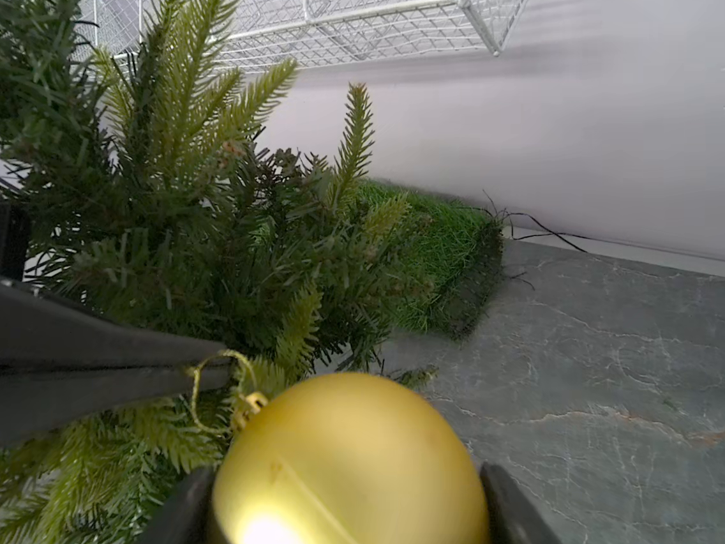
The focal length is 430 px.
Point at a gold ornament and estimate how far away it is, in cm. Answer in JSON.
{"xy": [347, 542], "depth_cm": 6.7}
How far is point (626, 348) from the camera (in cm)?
37.5
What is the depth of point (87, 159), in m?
0.18
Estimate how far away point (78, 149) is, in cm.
17.7
